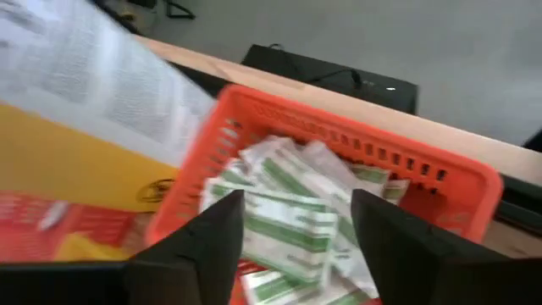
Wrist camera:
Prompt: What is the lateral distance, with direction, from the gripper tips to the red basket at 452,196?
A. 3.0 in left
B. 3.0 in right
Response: B.

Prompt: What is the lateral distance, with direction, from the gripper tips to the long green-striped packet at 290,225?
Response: 0.1 in left

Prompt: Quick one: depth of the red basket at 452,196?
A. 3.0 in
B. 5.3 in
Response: B.

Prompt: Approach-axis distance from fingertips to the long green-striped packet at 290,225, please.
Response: 1.0 in

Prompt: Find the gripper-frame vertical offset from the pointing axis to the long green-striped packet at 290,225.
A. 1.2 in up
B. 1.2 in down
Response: B.

